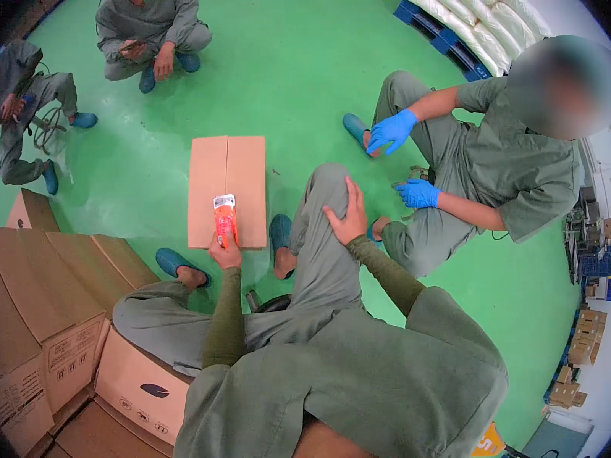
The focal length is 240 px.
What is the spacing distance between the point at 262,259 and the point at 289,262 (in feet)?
0.54

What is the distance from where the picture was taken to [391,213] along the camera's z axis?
107.6 cm

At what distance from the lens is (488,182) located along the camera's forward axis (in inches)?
21.73

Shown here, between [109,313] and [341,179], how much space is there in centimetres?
71.1

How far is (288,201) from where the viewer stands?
100.7cm

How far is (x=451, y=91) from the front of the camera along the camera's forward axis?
23.12 inches

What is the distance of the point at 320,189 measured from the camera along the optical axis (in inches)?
23.53

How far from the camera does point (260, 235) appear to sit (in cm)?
70.7

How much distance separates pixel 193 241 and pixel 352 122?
94.1 cm

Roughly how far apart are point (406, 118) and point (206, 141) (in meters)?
0.64

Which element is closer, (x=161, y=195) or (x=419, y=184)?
(x=419, y=184)

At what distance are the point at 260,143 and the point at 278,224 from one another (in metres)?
0.37

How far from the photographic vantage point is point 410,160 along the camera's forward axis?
115.8cm

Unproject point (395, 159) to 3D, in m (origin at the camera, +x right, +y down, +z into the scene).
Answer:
(0.464, -0.364, 1.122)

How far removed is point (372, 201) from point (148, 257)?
1.04m

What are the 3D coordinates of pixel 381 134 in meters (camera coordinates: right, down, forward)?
(0.243, -0.307, 0.684)

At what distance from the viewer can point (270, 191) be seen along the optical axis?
1.01 metres

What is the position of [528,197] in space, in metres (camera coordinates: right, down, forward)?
(0.643, -0.102, 0.444)

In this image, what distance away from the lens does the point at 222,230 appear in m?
0.57
